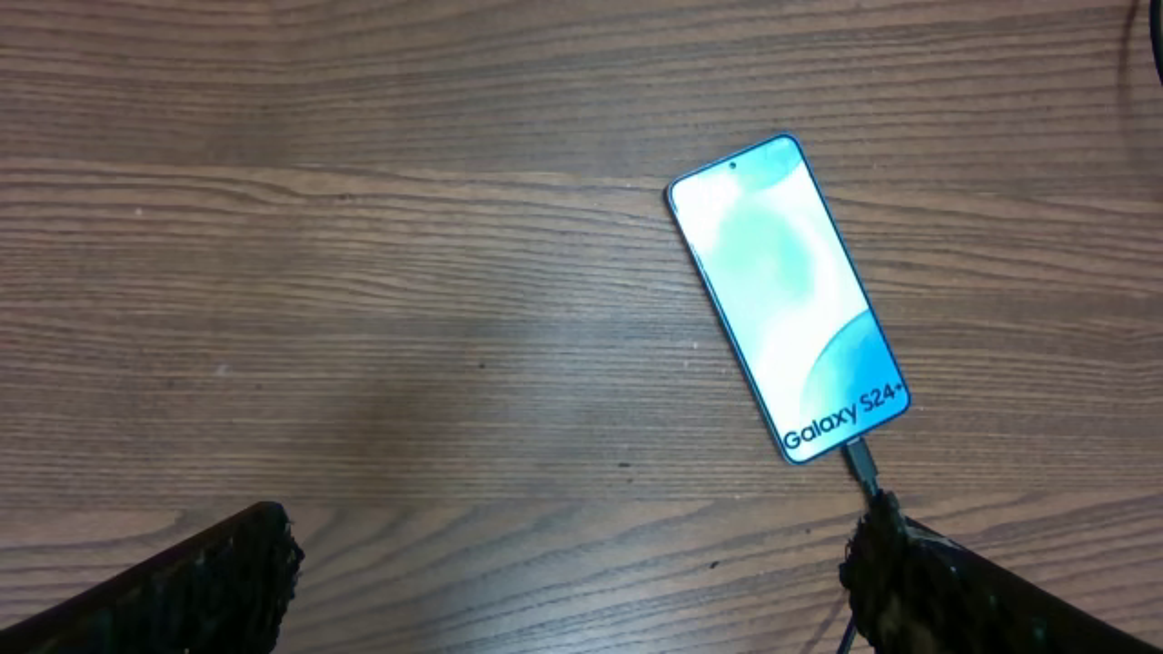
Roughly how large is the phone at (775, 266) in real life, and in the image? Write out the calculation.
Actual span: about 15.6 cm
Edge pixels: (727, 158), (852, 439)
Span in pixels = sqrt((852 - 727)^2 + (439 - 158)^2) = 308 px
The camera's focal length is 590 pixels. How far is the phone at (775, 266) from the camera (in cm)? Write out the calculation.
Distance from the camera = focal length * actual span / span in pixels = 590 * 15.6 / 308 = 29.9 cm
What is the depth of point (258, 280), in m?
0.278
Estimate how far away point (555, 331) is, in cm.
29.3
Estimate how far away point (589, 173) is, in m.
0.297
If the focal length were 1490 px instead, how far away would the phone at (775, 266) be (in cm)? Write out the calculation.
Distance from the camera = focal length * actual span / span in pixels = 1490 * 15.6 / 308 = 75.5 cm
